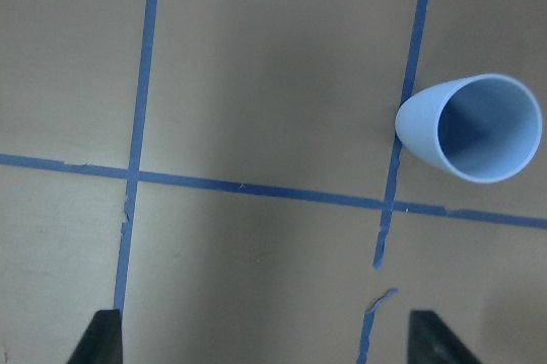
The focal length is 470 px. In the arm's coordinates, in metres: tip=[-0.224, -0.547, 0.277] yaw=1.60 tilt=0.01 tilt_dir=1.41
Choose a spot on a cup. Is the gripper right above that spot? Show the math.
Cup: pixel (473, 126)
Where the gripper would land: (235, 182)
Gap right in the picture ≈ 0.206 m
Gap up in the picture ≈ 0.053 m
Picture right, in the arm's axes = (cos(yaw), sin(yaw)) = (cos(1.60), sin(1.60)) = (-0.029, 1.000)
Picture up, in the arm's axes = (-sin(yaw), cos(yaw)) = (-1.000, -0.029)
Move = gap right × picture right + gap up × picture up = 0.206 × (-0.029, 1.000) + 0.053 × (-1.000, -0.029) = (-0.059, 0.204) m
Goal = tip + move = (-0.224, -0.547) + (-0.059, 0.204) = (-0.283, -0.343) m
Distance to move = √((-0.059)² + 0.204²) = 0.212 m
Lined up (within 0.02 m)? 0.212 ≥ 0.02, so no
